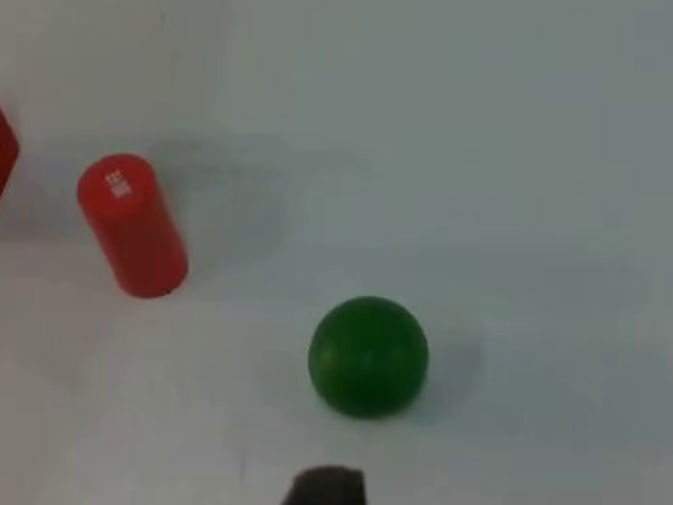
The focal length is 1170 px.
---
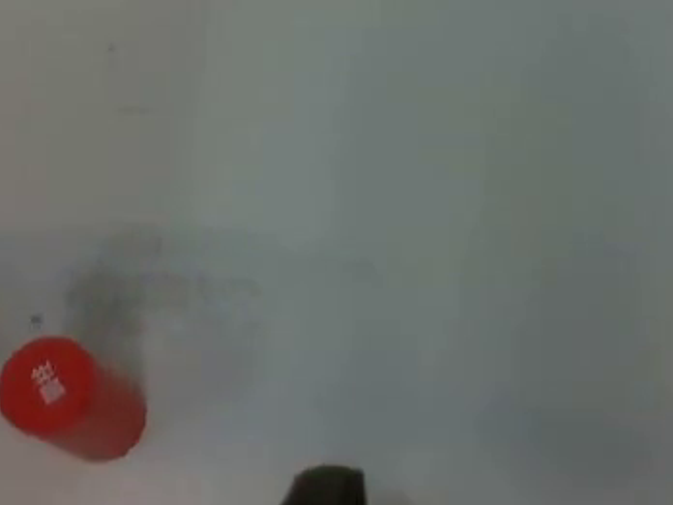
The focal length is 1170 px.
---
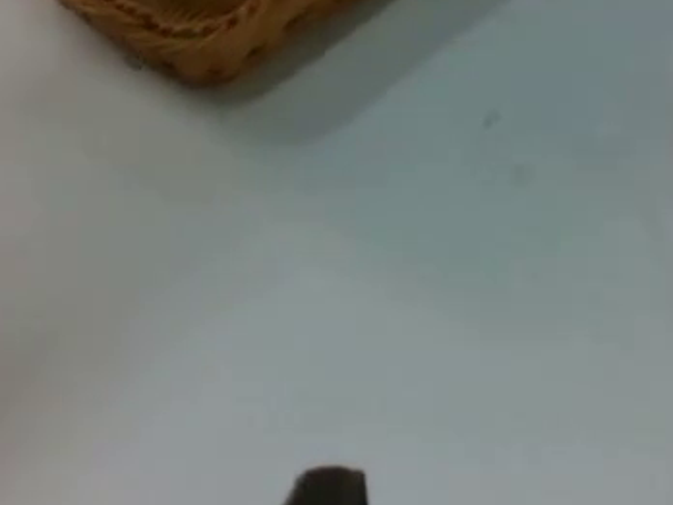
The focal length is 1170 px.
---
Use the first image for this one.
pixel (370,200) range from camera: 49.3 cm
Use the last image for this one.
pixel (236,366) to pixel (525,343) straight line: 11.6 cm
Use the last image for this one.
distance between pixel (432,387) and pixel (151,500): 11.3 cm
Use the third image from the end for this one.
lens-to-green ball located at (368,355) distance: 41.1 cm
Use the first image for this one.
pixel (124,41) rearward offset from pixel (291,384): 10.8 cm
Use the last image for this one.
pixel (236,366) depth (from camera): 47.8 cm
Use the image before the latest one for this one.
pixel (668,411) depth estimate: 39.3 cm
